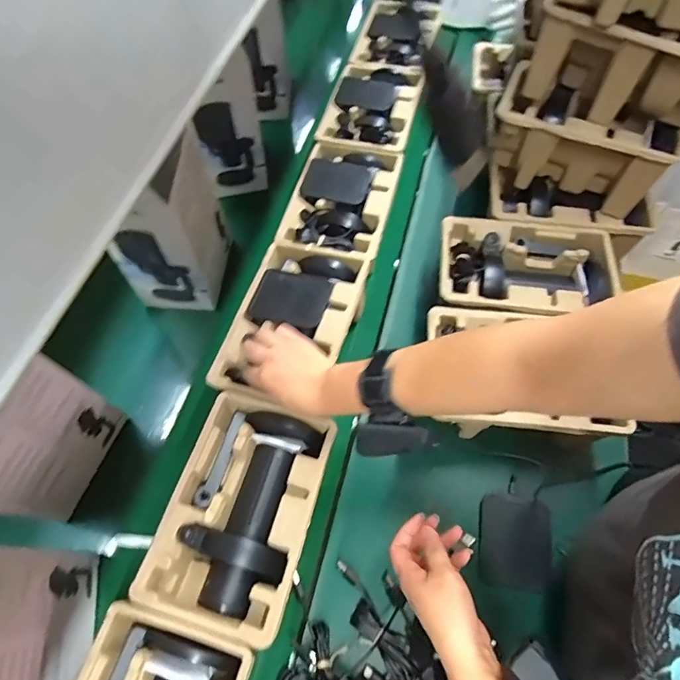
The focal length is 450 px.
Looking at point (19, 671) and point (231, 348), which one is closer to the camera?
point (19, 671)

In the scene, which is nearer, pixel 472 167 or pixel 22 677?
pixel 22 677

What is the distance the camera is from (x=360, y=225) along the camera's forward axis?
26.14 inches

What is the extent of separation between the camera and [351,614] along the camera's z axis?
51.5 cm

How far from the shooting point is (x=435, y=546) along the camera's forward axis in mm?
421

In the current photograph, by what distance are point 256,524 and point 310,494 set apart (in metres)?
0.07

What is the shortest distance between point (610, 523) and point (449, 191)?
1.979ft

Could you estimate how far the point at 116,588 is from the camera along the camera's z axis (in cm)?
55.4

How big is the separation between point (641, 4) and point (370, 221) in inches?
15.23

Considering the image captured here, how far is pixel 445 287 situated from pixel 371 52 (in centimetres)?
59.3

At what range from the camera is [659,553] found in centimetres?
26.1

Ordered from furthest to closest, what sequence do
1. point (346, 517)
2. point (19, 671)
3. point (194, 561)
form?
point (346, 517), point (194, 561), point (19, 671)

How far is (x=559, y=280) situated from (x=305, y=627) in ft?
1.80

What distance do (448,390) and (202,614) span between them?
32.3 centimetres

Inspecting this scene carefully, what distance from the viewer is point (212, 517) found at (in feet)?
1.56

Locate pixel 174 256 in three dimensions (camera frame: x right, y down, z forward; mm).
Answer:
(-212, -108, 582)

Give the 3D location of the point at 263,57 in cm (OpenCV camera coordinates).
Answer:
(-13.8, -51.0, 82.0)

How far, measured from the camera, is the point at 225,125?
0.74m

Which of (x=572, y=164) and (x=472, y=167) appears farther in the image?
(x=472, y=167)

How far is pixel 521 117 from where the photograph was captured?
0.59 m

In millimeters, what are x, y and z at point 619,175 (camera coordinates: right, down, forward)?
(378, -222, 615)

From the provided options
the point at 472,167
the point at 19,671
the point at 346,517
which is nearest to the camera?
the point at 19,671

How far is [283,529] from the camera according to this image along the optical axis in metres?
0.47
